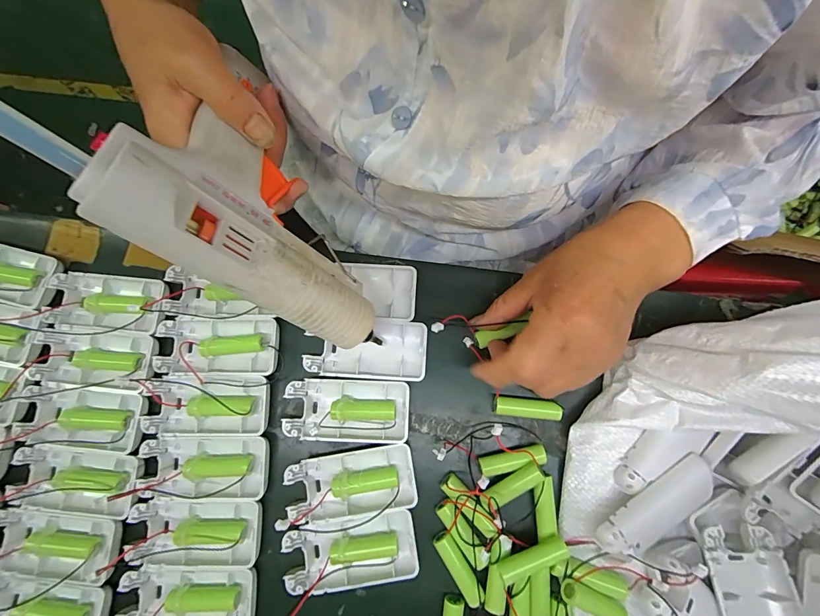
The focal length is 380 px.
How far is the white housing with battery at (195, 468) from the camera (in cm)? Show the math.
Edges: (138, 455), (269, 458)
Real size ≈ 9.9 cm
Apparent size = sqrt((269 - 138)^2 + (458 - 455)^2) = 131 px
Distance from the camera = focal length * real size / apparent size = 380 * 9.9 / 131 = 28.7 cm
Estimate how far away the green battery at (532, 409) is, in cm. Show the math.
Edges: (493, 404), (563, 412)
Real size ≈ 5.3 cm
Apparent size = sqrt((563 - 493)^2 + (412 - 404)^2) = 70 px
Distance from the camera = focal length * real size / apparent size = 380 * 5.3 / 70 = 28.8 cm
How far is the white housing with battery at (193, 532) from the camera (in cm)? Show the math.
Edges: (129, 519), (262, 522)
Real size ≈ 9.7 cm
Apparent size = sqrt((262 - 129)^2 + (522 - 519)^2) = 133 px
Distance from the camera = focal length * real size / apparent size = 380 * 9.7 / 133 = 27.7 cm
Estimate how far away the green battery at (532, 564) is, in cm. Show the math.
Edges: (499, 576), (566, 544)
Real size ≈ 5.1 cm
Apparent size = sqrt((566 - 499)^2 + (576 - 544)^2) = 74 px
Distance from the camera = focal length * real size / apparent size = 380 * 5.1 / 74 = 26.2 cm
